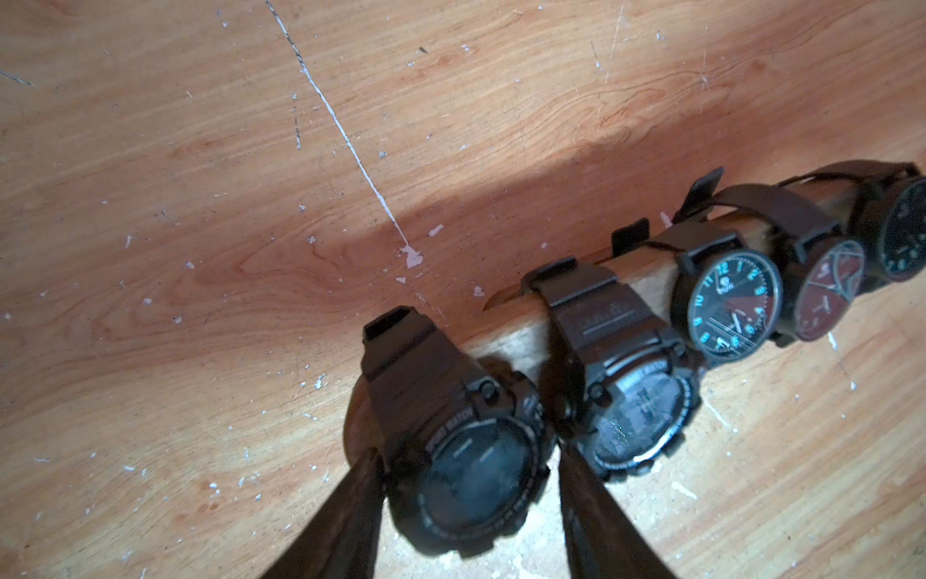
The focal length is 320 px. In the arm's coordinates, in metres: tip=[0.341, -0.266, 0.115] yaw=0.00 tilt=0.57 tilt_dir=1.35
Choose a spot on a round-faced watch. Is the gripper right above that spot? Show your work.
Round-faced watch: at (818, 258)
Spot straight below the gripper: (468, 463)
Error right in the image: about 0.127 m
Error up in the image: about 0.059 m
Image right, in the arm's axes = (cos(yaw), sin(yaw)) = (cos(0.00), sin(0.00)) = (1.000, 0.000)
Image up, in the arm's axes = (-sin(yaw), cos(yaw)) = (0.000, 1.000)
Move = error right * image right + error up * image up = 0.127 * (1.000, 0.000) + 0.059 * (0.000, 1.000) = (0.127, 0.059) m
Target = tip + move = (0.341, -0.266) + (0.127, 0.059) = (0.468, -0.207) m
Distance to move = sqrt(0.127^2 + 0.059^2) = 0.140 m
Lined up (within 0.02 m)? 0.140 >= 0.02, so no
